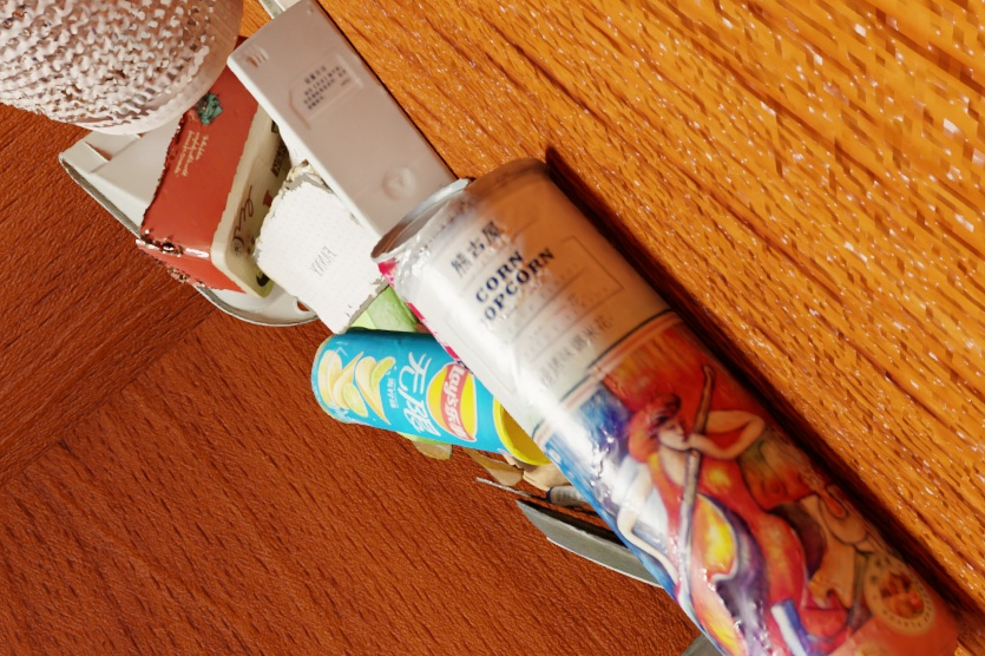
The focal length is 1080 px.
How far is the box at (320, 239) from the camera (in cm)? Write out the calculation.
Edge pixels: (272, 202), (376, 296)
Actual size across the view ≈ 8.9 cm
Size in pixels = √((376 - 272)² + (296 - 202)²) = 140 px
Distance from the camera = focal length × actual size / size in pixels = 1080 × 8.9 / 140 = 68.7 cm
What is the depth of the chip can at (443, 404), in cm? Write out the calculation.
Edge pixels: (316, 399), (542, 451)
Actual size across the view ≈ 14.8 cm
Size in pixels = √((542 - 316)² + (451 - 399)²) = 232 px
Distance from the camera = focal length × actual size / size in pixels = 1080 × 14.8 / 232 = 68.9 cm
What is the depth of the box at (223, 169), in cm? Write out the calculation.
Edge pixels: (231, 71), (196, 285)
Actual size across the view ≈ 15.1 cm
Size in pixels = √((231 - 196)² + (285 - 71)²) = 217 px
Distance from the camera = focal length × actual size / size in pixels = 1080 × 15.1 / 217 = 75.2 cm
